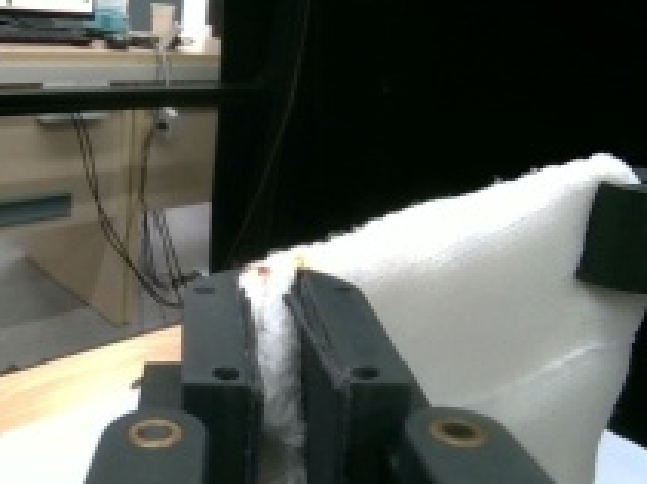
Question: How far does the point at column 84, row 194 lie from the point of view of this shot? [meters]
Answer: I'd say 1.593 m.

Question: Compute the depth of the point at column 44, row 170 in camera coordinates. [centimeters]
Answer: Roughly 149.2 cm from the viewpoint.

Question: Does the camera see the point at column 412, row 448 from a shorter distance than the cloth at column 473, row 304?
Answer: Yes.

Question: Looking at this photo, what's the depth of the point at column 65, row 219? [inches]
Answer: 61.9 in from the camera.

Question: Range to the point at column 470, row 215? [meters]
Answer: About 0.158 m.

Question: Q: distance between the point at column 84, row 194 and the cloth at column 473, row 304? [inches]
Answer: They're about 61.8 in apart.

